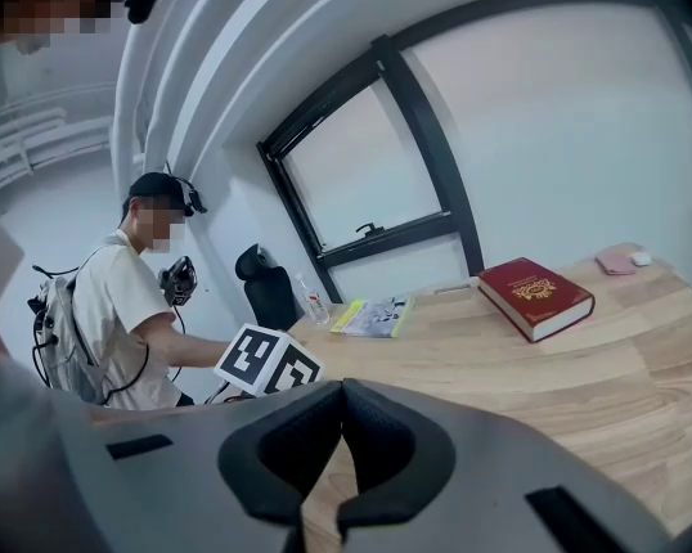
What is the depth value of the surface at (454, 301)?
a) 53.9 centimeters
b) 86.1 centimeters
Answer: a
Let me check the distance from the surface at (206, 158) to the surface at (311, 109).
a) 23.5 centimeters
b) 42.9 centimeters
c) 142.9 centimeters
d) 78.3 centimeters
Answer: d
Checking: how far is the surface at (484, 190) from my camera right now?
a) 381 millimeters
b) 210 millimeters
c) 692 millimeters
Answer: c
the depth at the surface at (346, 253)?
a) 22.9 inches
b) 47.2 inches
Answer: b
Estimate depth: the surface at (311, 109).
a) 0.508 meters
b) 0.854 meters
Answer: b
